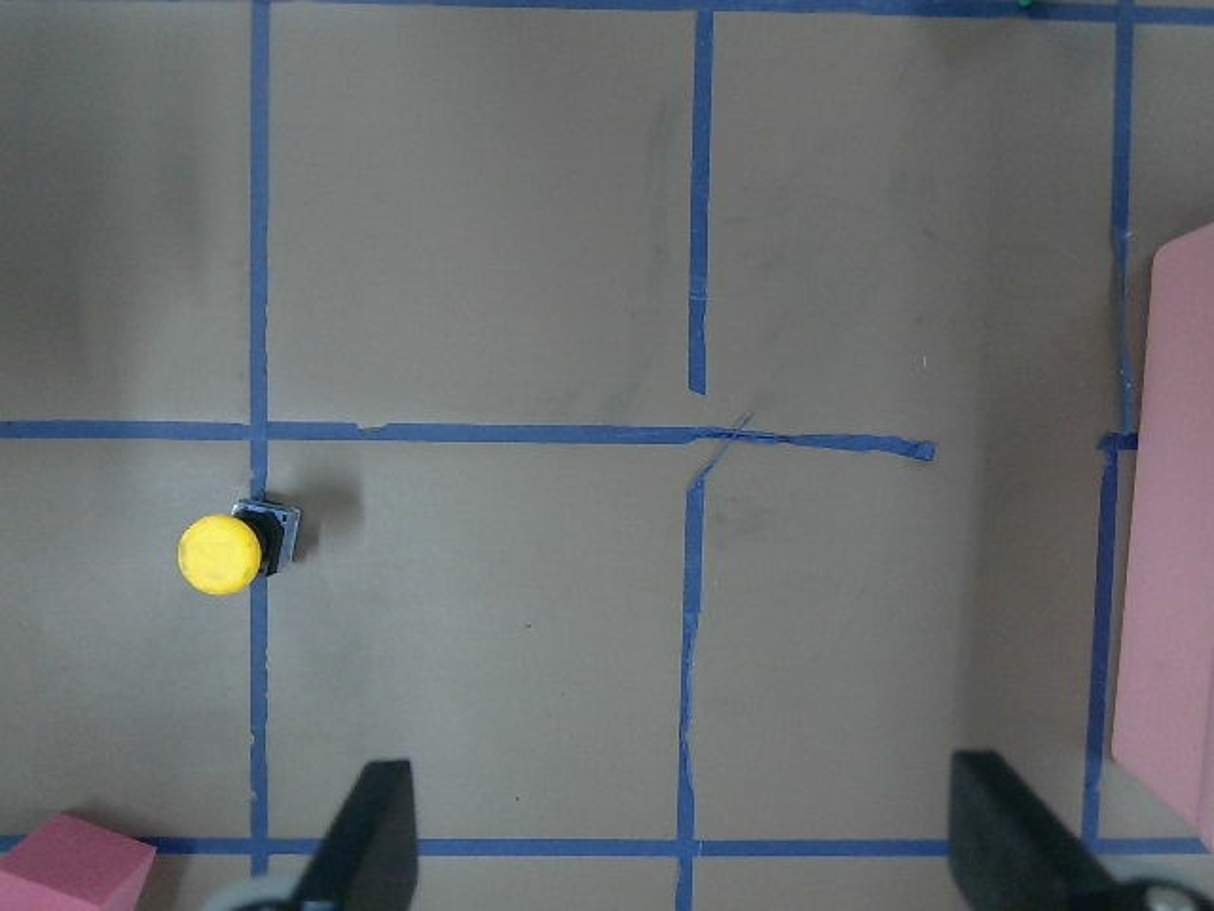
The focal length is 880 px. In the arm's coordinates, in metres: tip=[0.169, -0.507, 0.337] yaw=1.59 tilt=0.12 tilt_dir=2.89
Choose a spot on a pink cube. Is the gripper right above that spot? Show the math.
Pink cube: pixel (73, 864)
Spot straight below the gripper: (620, 567)
Error right in the image ≈ -0.291 m
Error up in the image ≈ -0.147 m
Image right, in the arm's axes = (cos(yaw), sin(yaw)) = (cos(1.59), sin(1.59)) = (-0.019, 1.000)
Image up, in the arm's axes = (-sin(yaw), cos(yaw)) = (-1.000, -0.019)
Move = error right * image right + error up * image up = -0.291 * (-0.019, 1.000) + (-0.147) * (-1.000, -0.019) = (0.153, -0.288) m
Target = tip + move = (0.169, -0.507) + (0.153, -0.288) = (0.322, -0.795) m
Length of the move = sqrt(0.153^2 + (-0.288)^2) = 0.326 m
Lined up (within 0.02 m)? 0.326 >= 0.02, so no
